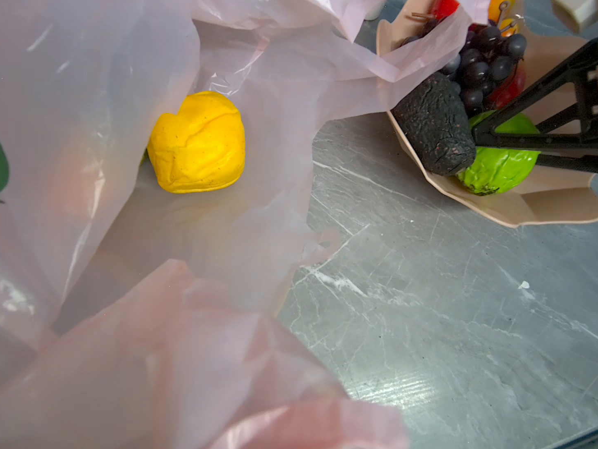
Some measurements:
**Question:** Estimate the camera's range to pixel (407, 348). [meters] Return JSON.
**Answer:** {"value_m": 0.25}

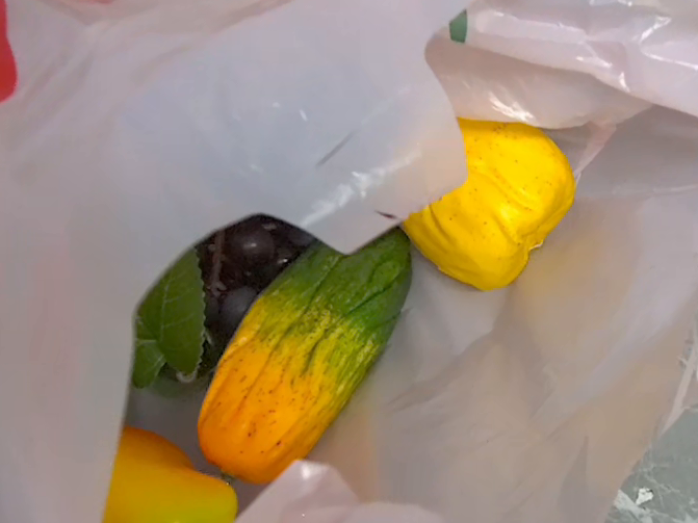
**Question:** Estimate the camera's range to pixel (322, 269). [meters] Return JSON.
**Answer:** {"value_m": 0.29}

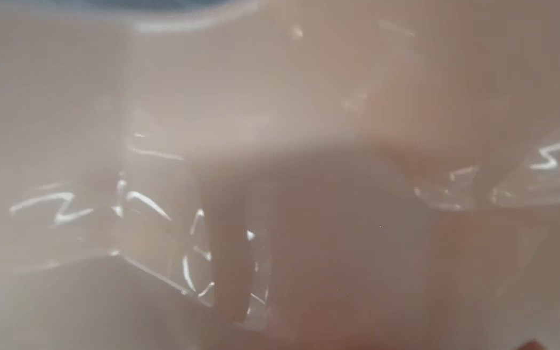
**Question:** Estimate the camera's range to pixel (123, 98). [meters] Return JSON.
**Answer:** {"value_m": 0.09}

